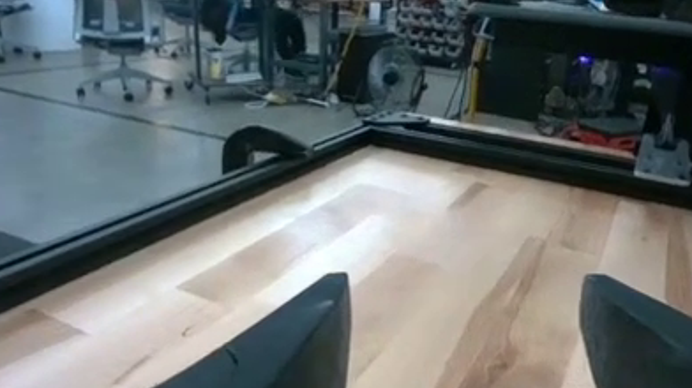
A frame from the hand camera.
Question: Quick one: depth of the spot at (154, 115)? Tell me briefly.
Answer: 369.0 cm, roughly.

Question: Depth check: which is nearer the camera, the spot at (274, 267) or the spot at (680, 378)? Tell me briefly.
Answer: The spot at (680, 378), it seems.

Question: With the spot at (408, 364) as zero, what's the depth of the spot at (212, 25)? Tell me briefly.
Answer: by 331.3 cm

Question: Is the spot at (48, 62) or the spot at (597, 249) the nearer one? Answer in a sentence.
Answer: That would be the spot at (597, 249).

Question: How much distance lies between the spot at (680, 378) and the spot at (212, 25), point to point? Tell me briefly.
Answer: Around 380.9 cm.

